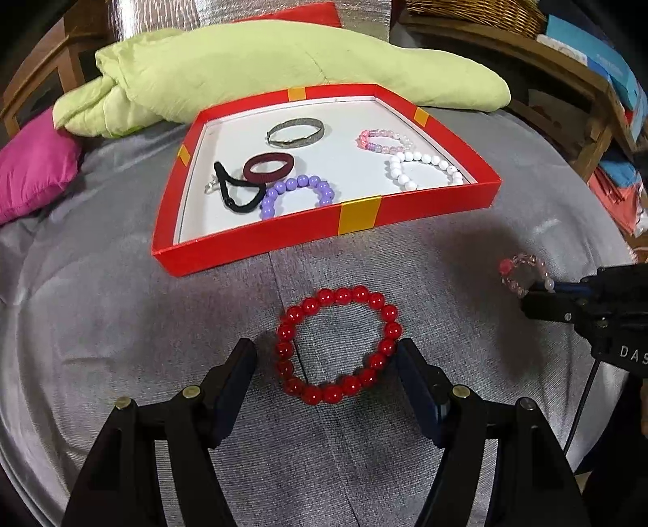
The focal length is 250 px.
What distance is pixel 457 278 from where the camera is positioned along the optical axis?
0.463ft

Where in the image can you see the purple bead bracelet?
(298, 193)

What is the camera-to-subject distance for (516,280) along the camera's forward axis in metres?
0.138

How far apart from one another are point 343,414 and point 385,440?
25 mm

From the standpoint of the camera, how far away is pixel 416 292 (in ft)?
0.450

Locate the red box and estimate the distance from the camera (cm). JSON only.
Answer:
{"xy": [284, 235], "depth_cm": 15.0}

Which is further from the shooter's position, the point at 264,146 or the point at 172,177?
the point at 264,146

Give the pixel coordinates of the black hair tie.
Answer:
(239,193)

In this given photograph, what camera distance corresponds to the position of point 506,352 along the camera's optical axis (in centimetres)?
11.3

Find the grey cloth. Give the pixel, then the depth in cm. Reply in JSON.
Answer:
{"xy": [122, 324], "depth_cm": 13.0}

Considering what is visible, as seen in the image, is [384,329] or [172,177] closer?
[384,329]

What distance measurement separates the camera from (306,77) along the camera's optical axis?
0.265 m

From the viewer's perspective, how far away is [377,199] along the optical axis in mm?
142

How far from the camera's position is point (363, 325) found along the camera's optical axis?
0.128m

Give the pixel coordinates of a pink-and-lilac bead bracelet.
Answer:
(385, 141)

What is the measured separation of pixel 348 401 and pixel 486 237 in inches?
6.01

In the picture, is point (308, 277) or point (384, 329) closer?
point (384, 329)

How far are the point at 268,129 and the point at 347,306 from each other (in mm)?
238

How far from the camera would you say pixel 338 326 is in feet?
0.421

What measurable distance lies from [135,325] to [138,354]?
22mm

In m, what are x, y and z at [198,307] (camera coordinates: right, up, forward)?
(-0.077, -0.018, 0.139)

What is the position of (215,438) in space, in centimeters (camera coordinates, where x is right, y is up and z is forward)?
(-3.4, -5.0, 6.1)

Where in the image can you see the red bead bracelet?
[339,343]
